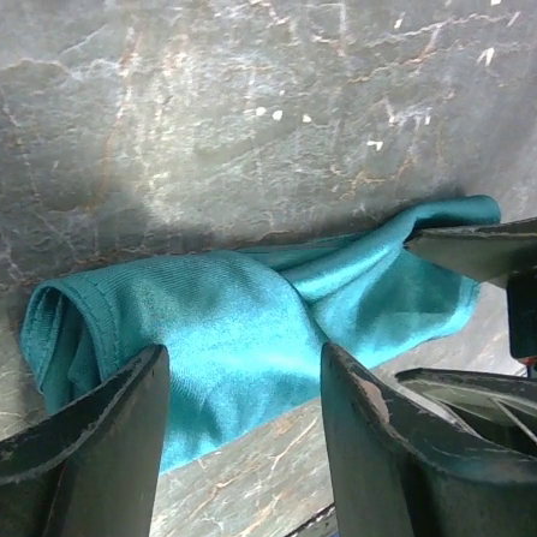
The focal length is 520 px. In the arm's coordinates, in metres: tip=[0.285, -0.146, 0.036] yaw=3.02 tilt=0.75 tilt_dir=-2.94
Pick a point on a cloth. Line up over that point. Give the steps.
Cloth: at (245, 309)
Spot straight below the gripper: (215, 334)
Gap right in the picture: about 0.012 m
Gap up in the picture: about 0.002 m
Picture right, in the arm's axes = (cos(yaw), sin(yaw)) = (cos(3.02), sin(3.02)) = (-0.993, 0.121)
Picture up, in the arm's axes = (-sin(yaw), cos(yaw)) = (-0.121, -0.993)
Move = gap right * picture right + gap up * picture up = 0.012 * (-0.993, 0.121) + 0.002 * (-0.121, -0.993) = (-0.012, -0.001) m
New position = tip + move = (0.285, -0.146) + (-0.012, -0.001) = (0.273, -0.147) m
Distance to move = sqrt((-0.012)^2 + (-0.001)^2) = 0.012 m
Already lined up (within 0.02 m)? 0.012 < 0.02, so yes
